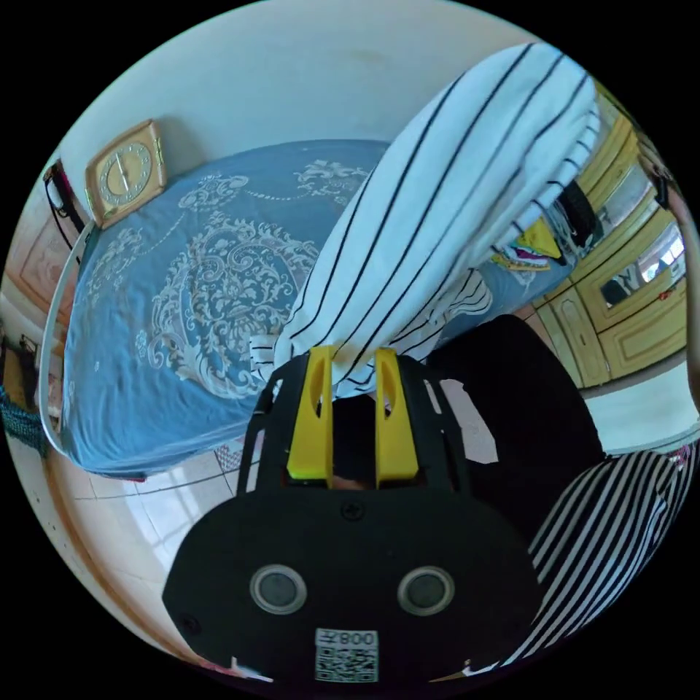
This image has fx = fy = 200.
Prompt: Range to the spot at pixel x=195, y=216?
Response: around 51 cm

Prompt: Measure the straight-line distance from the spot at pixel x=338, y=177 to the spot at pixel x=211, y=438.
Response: around 103 cm

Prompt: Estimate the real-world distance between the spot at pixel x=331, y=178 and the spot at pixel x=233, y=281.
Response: around 61 cm

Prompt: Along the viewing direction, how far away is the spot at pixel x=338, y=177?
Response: around 66 cm

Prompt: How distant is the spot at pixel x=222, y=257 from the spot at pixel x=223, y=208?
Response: around 28 cm

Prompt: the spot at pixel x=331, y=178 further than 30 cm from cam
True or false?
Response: true

